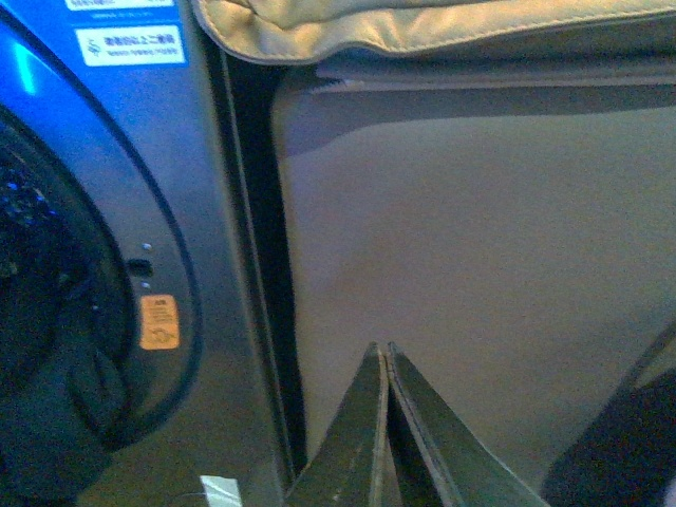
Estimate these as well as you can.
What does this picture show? A metallic front-loading machine with a round door and stickers stands at the left beside a large plain greyish panel, with beige fabric draped along the top and a dark pointed object at the bottom.
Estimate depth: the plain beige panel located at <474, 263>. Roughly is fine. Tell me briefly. The plain beige panel located at <474, 263> is at a depth of 12 in.
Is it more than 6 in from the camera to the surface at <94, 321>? Yes.
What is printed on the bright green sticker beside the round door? The sticker beside the round door is orange, not green.
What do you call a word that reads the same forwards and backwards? A palindrome
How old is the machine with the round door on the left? Can't tell from the photo
